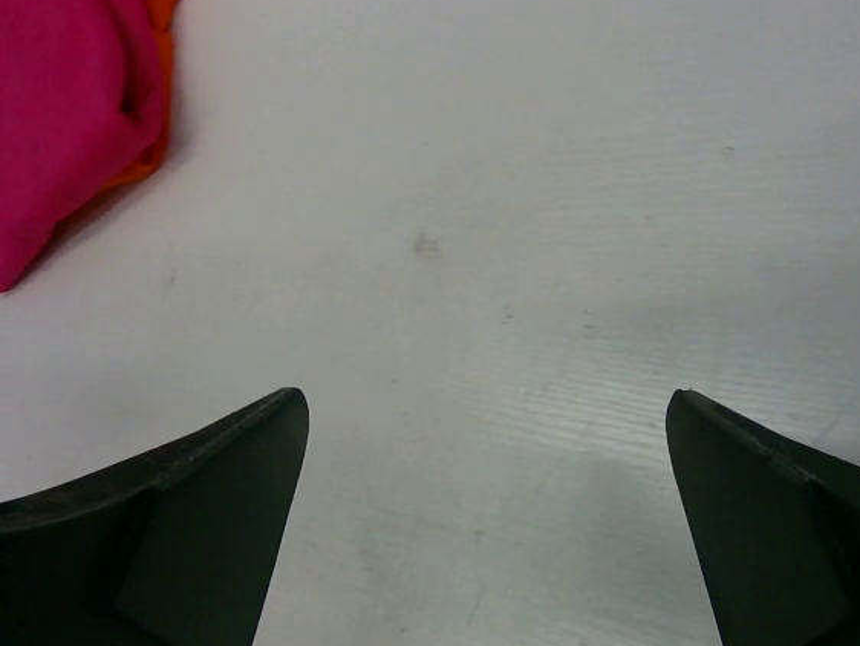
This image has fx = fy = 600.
(1) How far would the fingers have to move in a straight line to touch the cloth seen at (x=83, y=86) in inches? A rough figure will do. Leave out the unit.
Solution: 15
